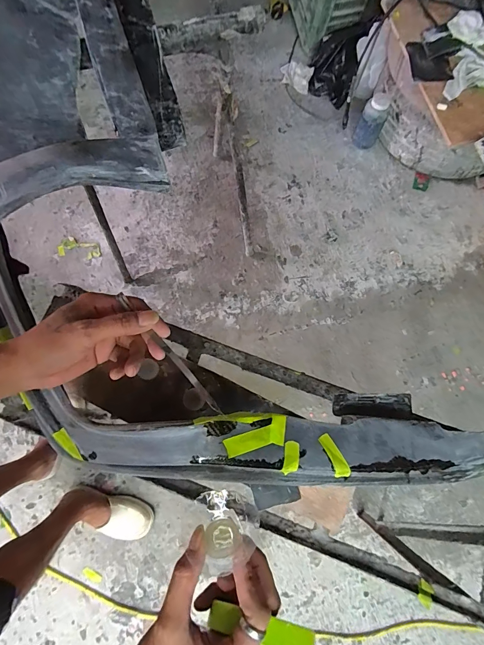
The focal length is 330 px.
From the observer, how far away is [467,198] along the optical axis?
131.2cm

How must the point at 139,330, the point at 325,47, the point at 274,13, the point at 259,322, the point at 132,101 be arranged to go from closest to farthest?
the point at 139,330 → the point at 132,101 → the point at 259,322 → the point at 325,47 → the point at 274,13

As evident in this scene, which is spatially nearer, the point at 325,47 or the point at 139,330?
the point at 139,330

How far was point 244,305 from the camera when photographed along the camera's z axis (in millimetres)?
1181

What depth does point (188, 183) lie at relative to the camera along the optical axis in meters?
1.33

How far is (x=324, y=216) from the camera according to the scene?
1280 millimetres

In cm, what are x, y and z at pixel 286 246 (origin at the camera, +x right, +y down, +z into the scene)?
(16.9, -28.9, 124.6)

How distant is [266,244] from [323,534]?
971 mm

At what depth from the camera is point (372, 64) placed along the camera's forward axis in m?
1.27

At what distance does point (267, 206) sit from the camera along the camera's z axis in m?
1.29

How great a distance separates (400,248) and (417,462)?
1009 millimetres

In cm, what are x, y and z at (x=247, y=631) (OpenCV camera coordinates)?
(0.4, 22.2, 23.6)

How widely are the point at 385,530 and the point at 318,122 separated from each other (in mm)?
1494

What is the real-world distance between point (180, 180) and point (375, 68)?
883mm

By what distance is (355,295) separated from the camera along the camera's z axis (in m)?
1.19

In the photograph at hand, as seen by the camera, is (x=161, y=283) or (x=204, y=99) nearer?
(x=161, y=283)

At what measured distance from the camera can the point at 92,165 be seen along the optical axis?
359 mm

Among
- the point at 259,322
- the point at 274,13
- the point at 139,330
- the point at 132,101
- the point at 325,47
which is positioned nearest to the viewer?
the point at 139,330

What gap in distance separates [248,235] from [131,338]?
893 mm

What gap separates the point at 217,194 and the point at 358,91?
2.391 ft

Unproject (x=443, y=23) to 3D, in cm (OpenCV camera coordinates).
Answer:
(59.4, -88.3, 96.5)

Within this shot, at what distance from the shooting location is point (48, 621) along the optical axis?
3.074 feet

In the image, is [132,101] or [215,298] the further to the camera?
[215,298]
